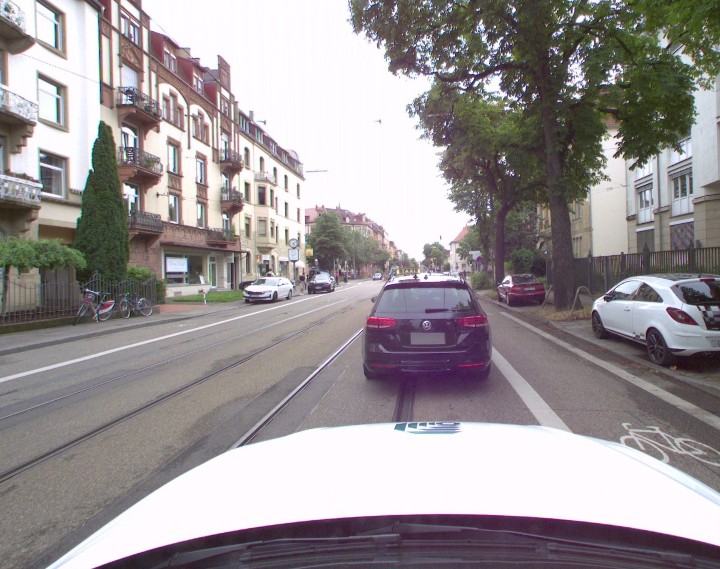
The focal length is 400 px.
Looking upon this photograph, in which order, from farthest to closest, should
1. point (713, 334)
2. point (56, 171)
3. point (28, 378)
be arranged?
1. point (56, 171)
2. point (28, 378)
3. point (713, 334)

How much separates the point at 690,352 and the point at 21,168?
2445cm

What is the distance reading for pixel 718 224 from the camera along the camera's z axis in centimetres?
1768

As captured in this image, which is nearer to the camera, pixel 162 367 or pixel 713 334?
pixel 713 334

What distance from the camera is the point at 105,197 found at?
16.8 metres

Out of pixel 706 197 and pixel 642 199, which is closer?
pixel 706 197

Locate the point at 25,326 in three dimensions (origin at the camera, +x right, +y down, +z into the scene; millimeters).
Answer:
(-9219, 1122, 13033)

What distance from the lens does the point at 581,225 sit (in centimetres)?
3427

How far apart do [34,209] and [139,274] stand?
18.5 ft

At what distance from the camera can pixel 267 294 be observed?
79.7 ft

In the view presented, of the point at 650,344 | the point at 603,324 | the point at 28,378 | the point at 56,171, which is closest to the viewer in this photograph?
the point at 650,344

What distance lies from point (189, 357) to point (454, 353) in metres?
5.55

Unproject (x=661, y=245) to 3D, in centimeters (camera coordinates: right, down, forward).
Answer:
(1835, -233, 2196)

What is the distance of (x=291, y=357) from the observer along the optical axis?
7728 millimetres

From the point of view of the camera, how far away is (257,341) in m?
9.90

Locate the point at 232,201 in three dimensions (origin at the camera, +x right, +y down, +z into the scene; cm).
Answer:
(-1066, -713, 3679)

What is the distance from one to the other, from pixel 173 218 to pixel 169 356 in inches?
989

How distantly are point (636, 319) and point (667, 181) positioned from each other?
2069cm

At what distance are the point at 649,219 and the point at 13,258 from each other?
3089cm

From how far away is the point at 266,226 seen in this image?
44021 millimetres

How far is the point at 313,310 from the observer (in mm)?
17651

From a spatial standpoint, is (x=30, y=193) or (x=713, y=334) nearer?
(x=713, y=334)

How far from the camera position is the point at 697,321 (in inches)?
217
